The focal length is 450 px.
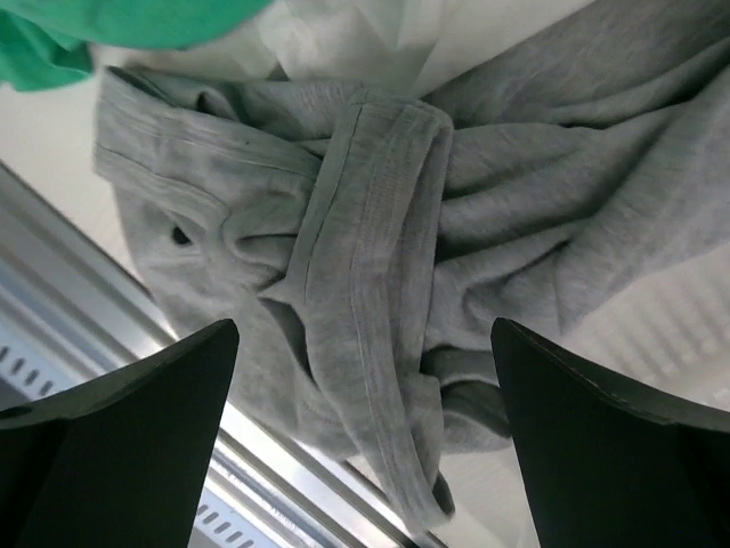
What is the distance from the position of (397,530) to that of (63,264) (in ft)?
0.848

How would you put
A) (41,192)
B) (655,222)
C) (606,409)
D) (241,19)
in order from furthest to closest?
(41,192) > (241,19) > (655,222) > (606,409)

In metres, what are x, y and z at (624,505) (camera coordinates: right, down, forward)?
(0.044, 0.038, 0.075)

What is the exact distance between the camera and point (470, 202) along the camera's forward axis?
0.160 m

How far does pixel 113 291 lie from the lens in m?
0.248

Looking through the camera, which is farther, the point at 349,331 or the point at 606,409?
the point at 349,331

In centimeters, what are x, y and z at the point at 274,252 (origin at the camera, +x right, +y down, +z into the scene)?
(-3.5, -1.0, 16.9)

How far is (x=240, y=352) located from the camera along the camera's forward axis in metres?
0.211

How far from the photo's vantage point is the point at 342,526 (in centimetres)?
29.3

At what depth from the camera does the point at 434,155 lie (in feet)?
0.495

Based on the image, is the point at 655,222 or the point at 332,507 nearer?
the point at 655,222

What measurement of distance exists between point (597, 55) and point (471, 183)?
63mm

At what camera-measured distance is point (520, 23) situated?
0.149 m

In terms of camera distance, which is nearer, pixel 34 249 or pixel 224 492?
pixel 34 249

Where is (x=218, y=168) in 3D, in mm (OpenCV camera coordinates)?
(-60, -45, 180)

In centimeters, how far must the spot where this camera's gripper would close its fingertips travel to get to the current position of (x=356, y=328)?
1.7

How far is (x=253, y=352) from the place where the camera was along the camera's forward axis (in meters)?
0.209

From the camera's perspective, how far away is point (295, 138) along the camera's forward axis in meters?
0.183

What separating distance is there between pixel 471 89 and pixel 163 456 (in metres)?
0.148

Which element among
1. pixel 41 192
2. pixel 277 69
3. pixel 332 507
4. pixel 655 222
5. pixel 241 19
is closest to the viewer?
pixel 655 222

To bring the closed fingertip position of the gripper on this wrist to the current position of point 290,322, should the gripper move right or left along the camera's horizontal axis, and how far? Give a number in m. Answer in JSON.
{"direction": "left", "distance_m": 0.029}

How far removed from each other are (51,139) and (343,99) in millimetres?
155

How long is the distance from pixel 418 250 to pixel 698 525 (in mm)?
119

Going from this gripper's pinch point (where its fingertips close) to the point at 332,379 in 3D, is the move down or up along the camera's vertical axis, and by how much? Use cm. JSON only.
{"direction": "down", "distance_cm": 2.0}

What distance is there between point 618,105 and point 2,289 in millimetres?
325

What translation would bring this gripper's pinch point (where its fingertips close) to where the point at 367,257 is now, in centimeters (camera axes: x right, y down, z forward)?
(0.2, -2.5, 0.7)

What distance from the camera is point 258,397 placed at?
20.9 cm
